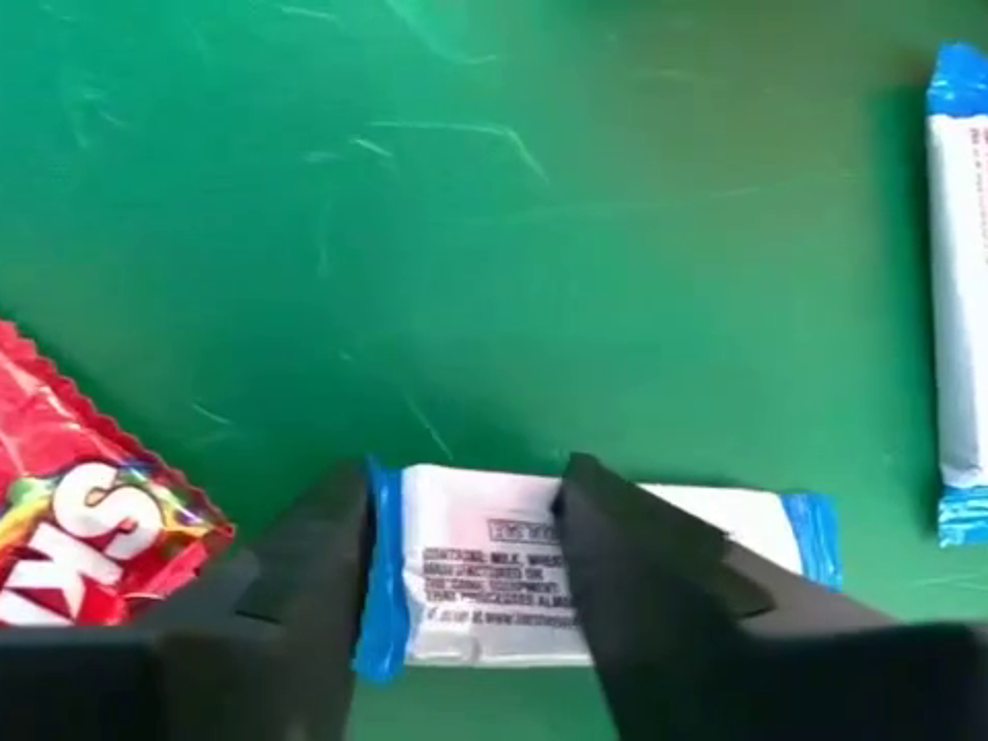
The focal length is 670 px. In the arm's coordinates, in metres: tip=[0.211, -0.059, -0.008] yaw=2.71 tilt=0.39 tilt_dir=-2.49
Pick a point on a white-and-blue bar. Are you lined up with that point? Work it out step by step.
White-and-blue bar: pixel (497, 556)
Going straight down, the gripper lands at: (472, 484)
Error right in the image ≈ 0.000 m
Error up in the image ≈ -0.008 m
Image right, in the arm's axes = (cos(yaw), sin(yaw)) = (cos(2.71), sin(2.71)) = (-0.908, 0.418)
Image up, in the arm's axes = (-sin(yaw), cos(yaw)) = (-0.418, -0.908)
Move = error right × image right + error up × image up = 0.000 × (-0.908, 0.418) + (-0.008) × (-0.418, -0.908) = (0.003, 0.007) m
New position = tip + move = (0.211, -0.059) + (0.003, 0.007) = (0.214, -0.052) m
Length of the move = √(0.003² + 0.007²) = 0.008 m
Lined up (within 0.02 m)? 0.008 < 0.02, so yes
